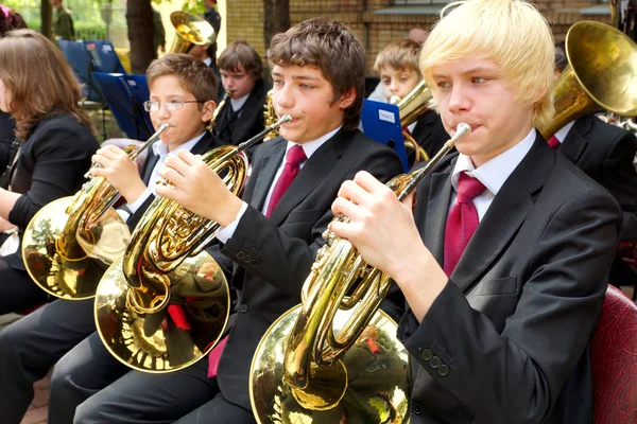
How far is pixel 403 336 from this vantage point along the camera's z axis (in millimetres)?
1424

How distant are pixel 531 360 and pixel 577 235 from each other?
10.3 inches

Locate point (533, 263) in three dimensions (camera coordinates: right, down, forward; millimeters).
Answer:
(427, 102, 1453)

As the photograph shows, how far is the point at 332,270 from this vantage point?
141 centimetres

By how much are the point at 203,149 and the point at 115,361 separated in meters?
0.97

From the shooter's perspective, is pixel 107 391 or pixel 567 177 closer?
pixel 567 177

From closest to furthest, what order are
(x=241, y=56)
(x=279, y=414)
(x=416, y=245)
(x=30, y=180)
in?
(x=416, y=245) < (x=279, y=414) < (x=30, y=180) < (x=241, y=56)

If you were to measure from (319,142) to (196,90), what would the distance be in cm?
93

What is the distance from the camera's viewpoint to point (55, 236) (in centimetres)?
278

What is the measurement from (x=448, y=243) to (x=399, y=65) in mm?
2868

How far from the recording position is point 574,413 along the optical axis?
61.0 inches

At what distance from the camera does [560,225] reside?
145cm

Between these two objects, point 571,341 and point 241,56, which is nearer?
point 571,341

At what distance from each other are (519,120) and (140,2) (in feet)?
19.3

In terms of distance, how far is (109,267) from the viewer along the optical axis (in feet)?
8.23

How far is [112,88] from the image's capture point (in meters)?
5.10

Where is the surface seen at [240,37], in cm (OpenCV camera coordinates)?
(-120, -269, 1126)

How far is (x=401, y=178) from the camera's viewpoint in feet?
5.27

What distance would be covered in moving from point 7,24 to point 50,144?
3263 mm

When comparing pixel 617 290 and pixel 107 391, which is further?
pixel 107 391

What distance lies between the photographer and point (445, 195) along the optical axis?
174cm

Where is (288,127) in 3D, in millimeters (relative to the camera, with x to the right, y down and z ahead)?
(-95, -266, 2305)

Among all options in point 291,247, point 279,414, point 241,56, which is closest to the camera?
point 279,414
